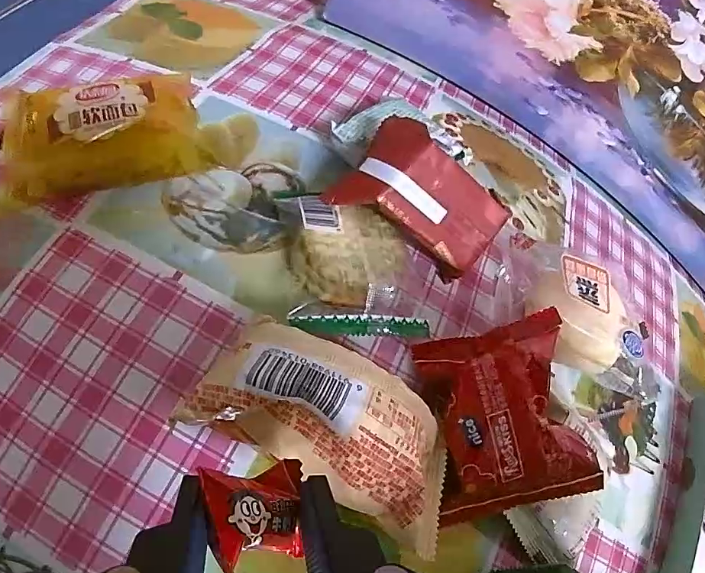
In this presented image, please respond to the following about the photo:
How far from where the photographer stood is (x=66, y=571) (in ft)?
0.393

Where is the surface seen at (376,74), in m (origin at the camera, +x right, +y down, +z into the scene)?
(0.024, -0.153, 0.316)

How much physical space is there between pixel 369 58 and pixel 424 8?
0.207 ft

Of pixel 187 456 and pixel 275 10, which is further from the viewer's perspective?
pixel 275 10

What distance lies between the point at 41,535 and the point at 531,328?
213 mm

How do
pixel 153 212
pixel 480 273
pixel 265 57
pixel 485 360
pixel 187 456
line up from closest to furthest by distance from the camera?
pixel 187 456 < pixel 485 360 < pixel 153 212 < pixel 480 273 < pixel 265 57

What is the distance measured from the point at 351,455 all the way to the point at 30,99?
19.7cm

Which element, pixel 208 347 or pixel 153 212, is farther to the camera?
pixel 153 212

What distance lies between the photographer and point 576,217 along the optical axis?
312 millimetres

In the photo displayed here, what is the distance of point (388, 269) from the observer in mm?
202

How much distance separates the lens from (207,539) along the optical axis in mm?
93

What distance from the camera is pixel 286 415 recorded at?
0.140m

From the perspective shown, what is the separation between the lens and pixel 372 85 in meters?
0.307

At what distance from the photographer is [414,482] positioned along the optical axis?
0.458 ft

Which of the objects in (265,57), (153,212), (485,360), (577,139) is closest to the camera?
(485,360)

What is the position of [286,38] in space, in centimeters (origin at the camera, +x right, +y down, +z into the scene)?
(-3.9, -18.5, 31.1)

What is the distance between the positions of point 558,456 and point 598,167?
270 mm

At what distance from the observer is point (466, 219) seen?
0.218 metres

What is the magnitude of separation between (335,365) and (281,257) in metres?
0.078

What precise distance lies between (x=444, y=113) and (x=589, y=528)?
0.269 m

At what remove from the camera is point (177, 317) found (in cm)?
18.3

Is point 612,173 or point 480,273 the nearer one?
point 480,273

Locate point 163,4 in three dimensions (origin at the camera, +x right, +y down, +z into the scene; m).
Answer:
(-0.132, -0.233, 0.305)
